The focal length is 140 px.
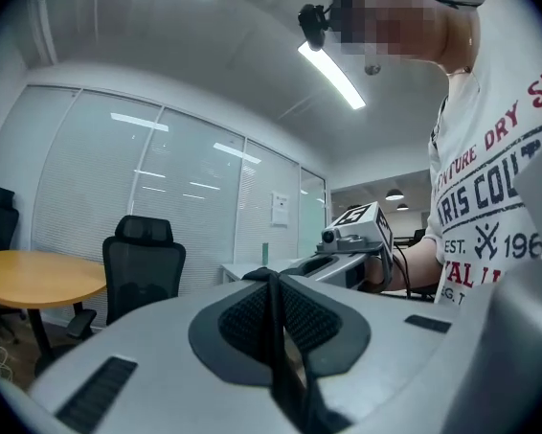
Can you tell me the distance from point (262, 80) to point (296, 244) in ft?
8.499

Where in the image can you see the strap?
(278,347)

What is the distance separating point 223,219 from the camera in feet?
4.925

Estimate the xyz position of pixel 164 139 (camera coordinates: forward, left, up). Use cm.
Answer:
(114.4, 107.5, 76.0)

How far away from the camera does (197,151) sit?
1.356m

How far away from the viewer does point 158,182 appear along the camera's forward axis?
1129 millimetres

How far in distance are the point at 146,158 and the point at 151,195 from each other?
1.198 ft

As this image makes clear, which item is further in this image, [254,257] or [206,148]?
[254,257]

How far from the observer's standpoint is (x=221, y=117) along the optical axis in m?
1.513

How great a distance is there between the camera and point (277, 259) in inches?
74.31

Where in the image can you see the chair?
(141, 271)

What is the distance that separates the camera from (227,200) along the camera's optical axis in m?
1.539

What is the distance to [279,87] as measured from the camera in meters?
1.739

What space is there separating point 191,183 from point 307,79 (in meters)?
2.133

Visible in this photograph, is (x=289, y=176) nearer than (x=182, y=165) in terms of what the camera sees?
No

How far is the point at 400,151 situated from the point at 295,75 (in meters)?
2.303

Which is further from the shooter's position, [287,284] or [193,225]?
[193,225]

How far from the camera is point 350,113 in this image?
2006 millimetres

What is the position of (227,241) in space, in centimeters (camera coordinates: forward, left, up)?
(151.0, 46.6, -26.9)
